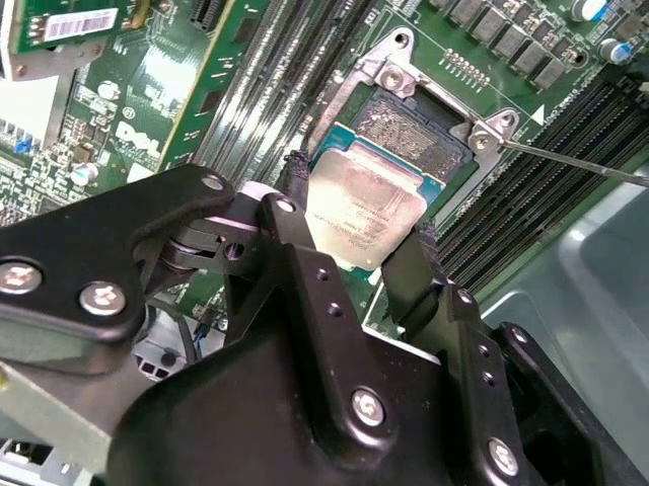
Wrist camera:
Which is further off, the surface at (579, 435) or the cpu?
cpu
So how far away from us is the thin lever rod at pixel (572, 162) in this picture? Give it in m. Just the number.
0.132
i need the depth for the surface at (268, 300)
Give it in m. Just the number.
0.090
